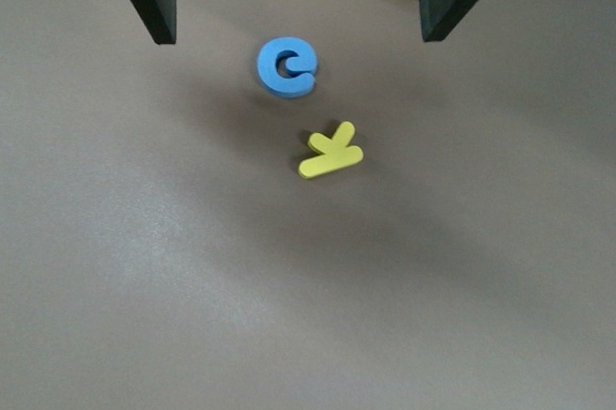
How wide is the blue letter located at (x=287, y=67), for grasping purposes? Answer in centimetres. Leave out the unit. 3.1
